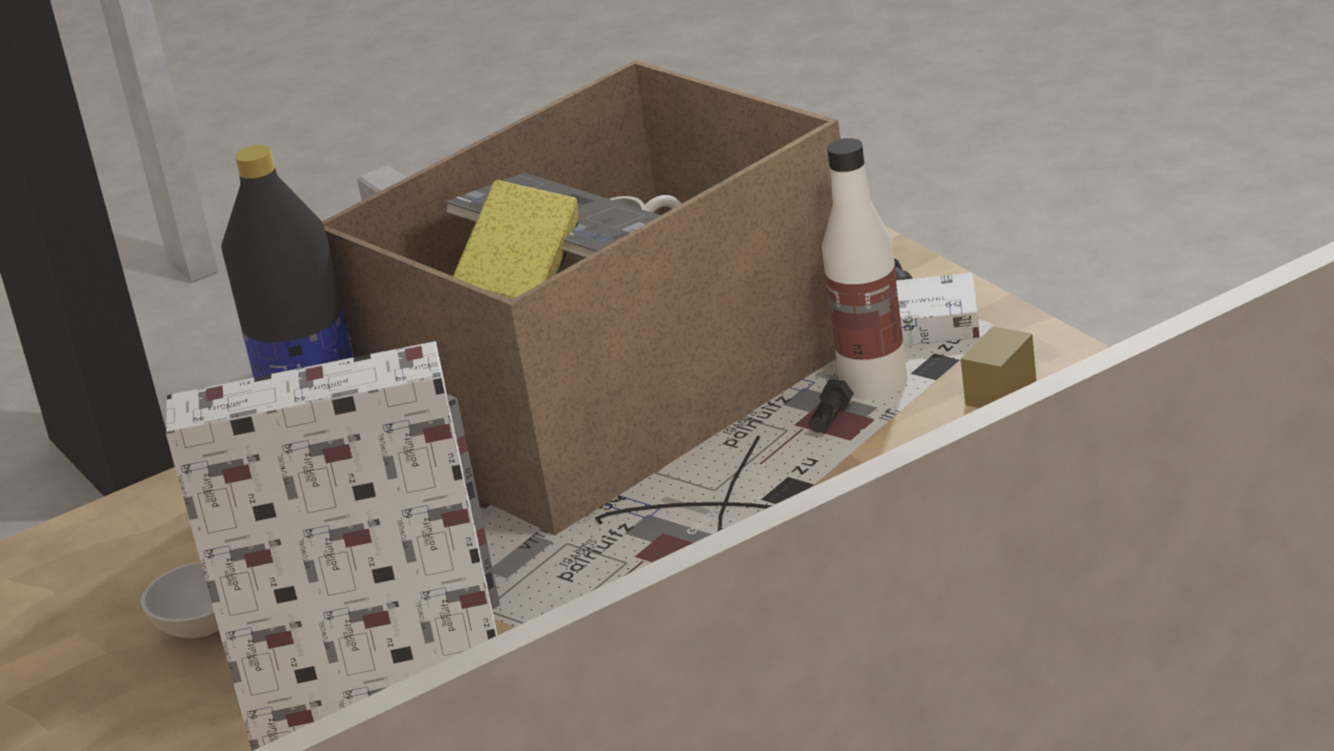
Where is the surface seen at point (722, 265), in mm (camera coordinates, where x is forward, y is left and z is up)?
(2392, -47, 93)

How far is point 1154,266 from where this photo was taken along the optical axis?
4.06 meters

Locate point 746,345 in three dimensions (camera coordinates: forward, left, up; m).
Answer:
(2.442, -0.069, 0.026)

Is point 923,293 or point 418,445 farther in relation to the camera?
point 923,293

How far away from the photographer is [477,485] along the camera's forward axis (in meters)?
2.40

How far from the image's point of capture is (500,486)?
237.3 cm

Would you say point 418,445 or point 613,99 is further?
point 613,99

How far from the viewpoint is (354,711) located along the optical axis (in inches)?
64.82

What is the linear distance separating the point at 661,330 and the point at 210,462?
0.53 metres

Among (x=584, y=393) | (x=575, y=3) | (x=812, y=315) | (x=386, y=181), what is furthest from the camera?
(x=575, y=3)

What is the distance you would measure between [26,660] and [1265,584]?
990mm

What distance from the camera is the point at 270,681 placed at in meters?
2.04

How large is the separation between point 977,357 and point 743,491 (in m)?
0.23

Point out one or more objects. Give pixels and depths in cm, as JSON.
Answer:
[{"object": "bottle", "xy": [861, 281], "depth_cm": 240.2}, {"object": "bowl", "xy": [181, 602], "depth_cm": 231.9}]

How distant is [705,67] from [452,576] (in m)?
2.95

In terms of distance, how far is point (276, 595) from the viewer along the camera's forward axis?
2.01 m

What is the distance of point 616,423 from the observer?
92.75 inches

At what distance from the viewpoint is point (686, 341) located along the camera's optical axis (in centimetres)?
238.7
